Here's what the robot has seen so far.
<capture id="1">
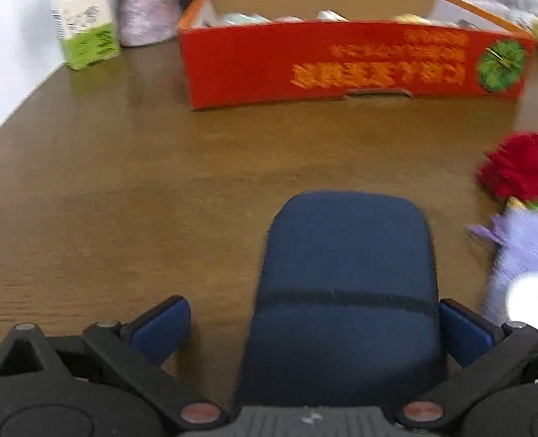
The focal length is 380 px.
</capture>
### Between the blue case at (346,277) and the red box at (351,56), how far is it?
21.0cm

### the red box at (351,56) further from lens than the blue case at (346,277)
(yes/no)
yes

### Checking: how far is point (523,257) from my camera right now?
15.1cm

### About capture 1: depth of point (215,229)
20.1cm

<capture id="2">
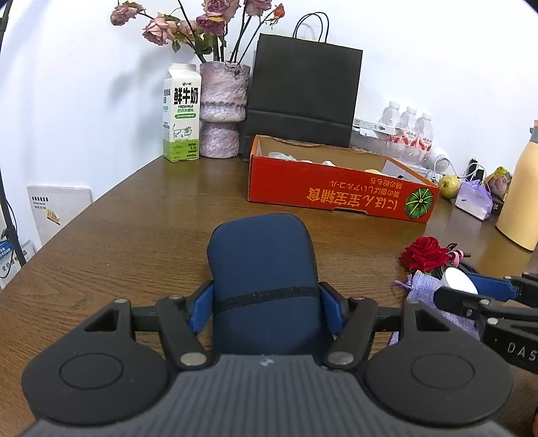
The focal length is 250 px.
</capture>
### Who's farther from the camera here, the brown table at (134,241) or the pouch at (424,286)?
the brown table

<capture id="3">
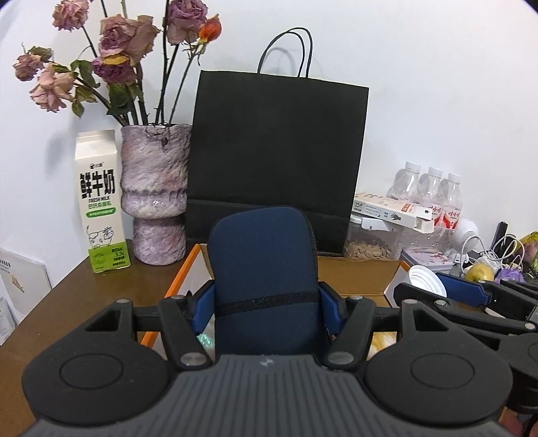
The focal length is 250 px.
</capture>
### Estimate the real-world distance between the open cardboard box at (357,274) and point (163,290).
30.0cm

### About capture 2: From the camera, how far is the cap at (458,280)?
15.7cm

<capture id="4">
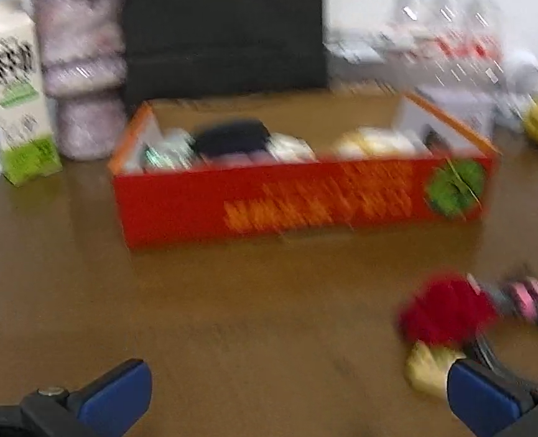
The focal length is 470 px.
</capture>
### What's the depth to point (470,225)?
39.6cm

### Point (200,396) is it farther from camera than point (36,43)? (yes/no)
no

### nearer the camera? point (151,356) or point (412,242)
point (151,356)

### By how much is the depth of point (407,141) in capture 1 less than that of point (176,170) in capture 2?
23.2cm

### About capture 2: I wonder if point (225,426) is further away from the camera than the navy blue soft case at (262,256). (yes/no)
no

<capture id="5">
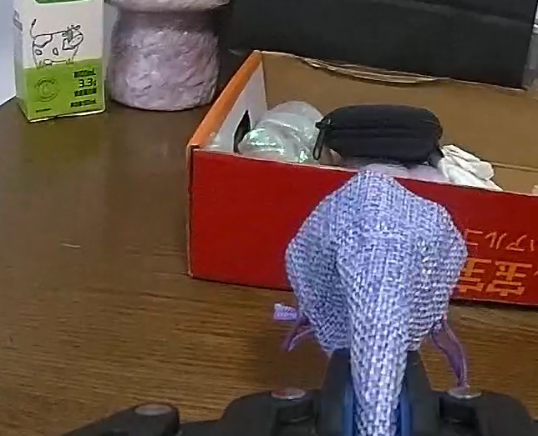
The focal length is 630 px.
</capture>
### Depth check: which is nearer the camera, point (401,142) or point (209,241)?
point (209,241)

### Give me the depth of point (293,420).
9.9cm

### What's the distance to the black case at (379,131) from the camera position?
35.0cm

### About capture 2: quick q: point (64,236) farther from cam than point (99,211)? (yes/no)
no

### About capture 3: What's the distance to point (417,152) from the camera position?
44.5cm

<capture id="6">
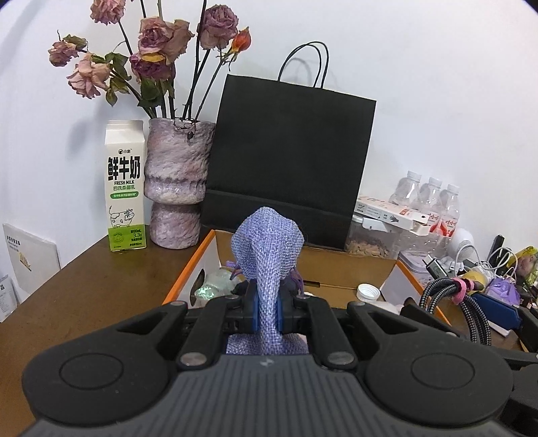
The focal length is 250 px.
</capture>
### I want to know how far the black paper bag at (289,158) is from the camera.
39.3cm

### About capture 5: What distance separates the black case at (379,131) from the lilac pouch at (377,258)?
21.5cm

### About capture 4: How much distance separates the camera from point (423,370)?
23.3cm

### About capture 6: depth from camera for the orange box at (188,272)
27.4cm

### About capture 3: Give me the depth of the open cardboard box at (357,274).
37.2cm

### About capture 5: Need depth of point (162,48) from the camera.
52.8cm

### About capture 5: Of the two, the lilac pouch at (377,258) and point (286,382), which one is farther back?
point (286,382)

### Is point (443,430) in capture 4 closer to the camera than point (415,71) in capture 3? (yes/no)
yes

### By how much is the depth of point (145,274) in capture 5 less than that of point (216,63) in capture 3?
7.0cm

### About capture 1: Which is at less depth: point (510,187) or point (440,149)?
point (510,187)

